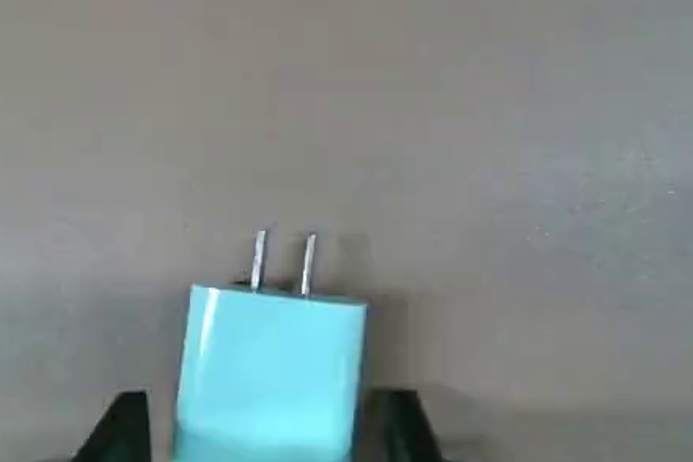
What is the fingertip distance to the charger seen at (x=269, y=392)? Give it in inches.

Approximately 0.8 inches

